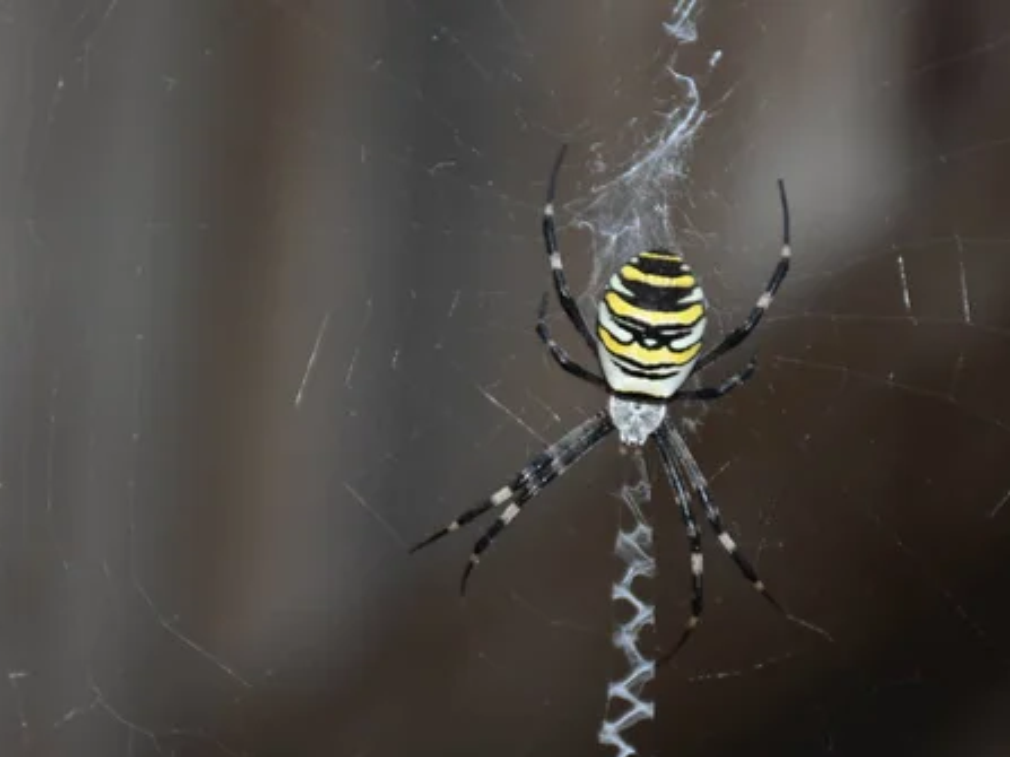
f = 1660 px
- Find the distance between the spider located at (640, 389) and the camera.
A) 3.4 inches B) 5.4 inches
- B) 5.4 inches
